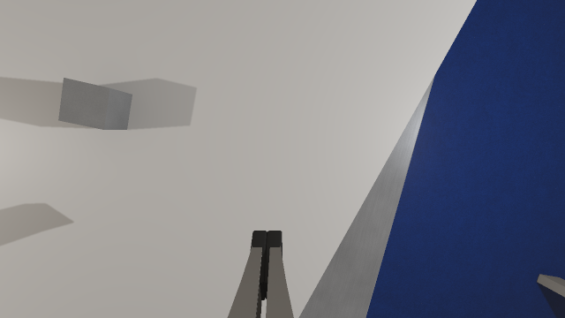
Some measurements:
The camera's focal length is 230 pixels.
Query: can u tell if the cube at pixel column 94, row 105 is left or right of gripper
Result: Left
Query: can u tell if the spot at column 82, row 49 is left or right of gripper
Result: Left
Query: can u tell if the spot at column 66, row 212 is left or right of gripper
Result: Left
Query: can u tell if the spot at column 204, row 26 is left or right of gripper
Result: Left
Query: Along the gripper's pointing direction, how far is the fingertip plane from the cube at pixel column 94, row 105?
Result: Around 7.3 centimetres
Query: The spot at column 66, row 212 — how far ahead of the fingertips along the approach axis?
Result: Around 5.6 centimetres
